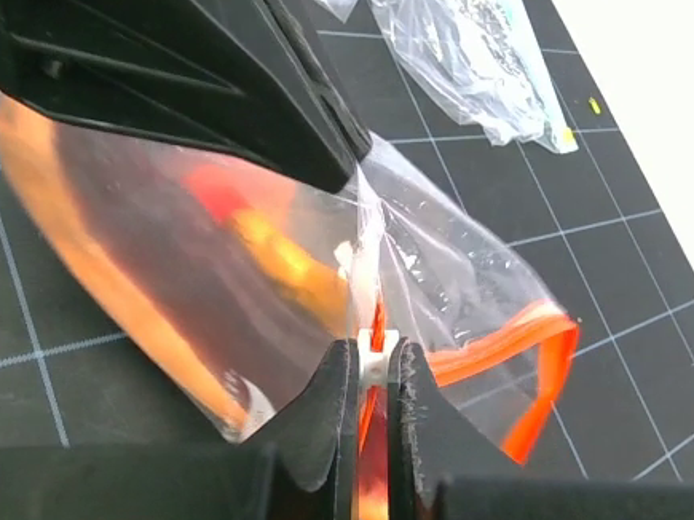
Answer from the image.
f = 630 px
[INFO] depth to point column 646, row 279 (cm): 60
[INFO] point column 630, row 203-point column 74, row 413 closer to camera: point column 74, row 413
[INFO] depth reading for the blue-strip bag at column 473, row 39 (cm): 58
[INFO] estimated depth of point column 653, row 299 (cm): 59
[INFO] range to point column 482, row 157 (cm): 54
